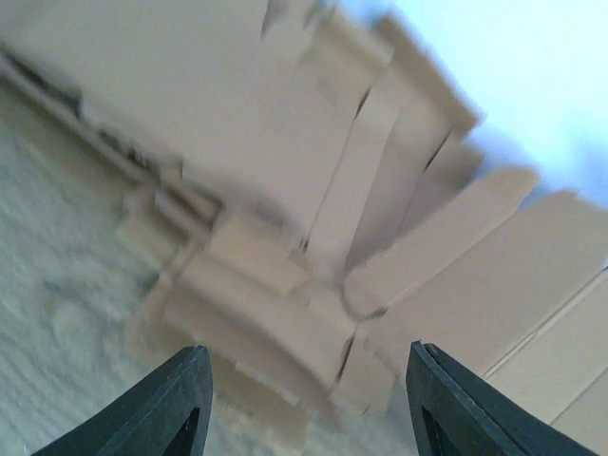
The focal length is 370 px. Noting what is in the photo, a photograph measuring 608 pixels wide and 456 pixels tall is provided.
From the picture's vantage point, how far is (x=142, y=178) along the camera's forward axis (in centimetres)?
28.4

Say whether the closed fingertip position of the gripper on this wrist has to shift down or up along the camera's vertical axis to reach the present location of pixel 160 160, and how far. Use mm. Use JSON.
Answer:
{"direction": "up", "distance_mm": 89}

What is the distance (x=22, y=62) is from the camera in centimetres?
24.9

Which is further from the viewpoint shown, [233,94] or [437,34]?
[437,34]

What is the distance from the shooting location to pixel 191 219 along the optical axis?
0.999 ft

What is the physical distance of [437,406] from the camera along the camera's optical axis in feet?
0.25

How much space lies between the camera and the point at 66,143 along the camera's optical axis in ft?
0.87

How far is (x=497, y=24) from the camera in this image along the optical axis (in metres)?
0.39

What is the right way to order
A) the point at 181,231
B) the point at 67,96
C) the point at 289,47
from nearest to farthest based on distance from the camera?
the point at 67,96 < the point at 181,231 < the point at 289,47

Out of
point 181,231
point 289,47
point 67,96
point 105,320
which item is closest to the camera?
point 67,96

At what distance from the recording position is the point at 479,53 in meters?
0.42

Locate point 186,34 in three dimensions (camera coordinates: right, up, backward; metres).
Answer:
(-0.114, 0.184, -0.346)

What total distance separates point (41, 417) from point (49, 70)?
239 mm

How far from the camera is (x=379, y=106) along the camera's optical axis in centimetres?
46.2

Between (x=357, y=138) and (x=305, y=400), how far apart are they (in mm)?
292

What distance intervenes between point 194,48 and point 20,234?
217mm

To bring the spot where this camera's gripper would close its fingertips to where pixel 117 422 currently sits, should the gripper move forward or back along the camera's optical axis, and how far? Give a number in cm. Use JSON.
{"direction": "back", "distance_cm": 3.8}

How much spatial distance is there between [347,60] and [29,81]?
326 millimetres

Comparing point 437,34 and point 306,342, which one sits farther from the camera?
point 437,34

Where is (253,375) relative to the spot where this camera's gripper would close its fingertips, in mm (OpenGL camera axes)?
(-42, -75, -188)

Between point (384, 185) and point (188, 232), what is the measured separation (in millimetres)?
250

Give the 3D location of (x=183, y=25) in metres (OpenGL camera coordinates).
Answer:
(-0.117, 0.194, -0.347)

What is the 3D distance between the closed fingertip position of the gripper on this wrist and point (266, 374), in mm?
214

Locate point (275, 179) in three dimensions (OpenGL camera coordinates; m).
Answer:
(-0.032, 0.052, -0.374)

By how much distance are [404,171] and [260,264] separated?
0.27m

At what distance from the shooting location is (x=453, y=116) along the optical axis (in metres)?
0.48
